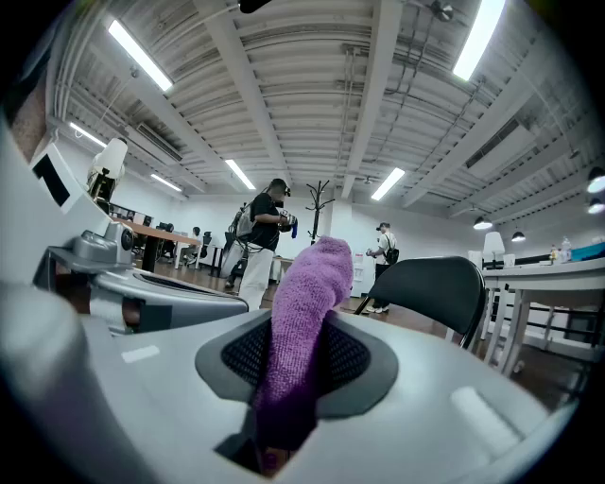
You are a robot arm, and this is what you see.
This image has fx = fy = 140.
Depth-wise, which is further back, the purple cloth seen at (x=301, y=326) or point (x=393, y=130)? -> Point (x=393, y=130).
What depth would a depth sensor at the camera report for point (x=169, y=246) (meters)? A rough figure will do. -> 3.2 meters.
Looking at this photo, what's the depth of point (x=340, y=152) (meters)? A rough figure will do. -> 2.6 meters.
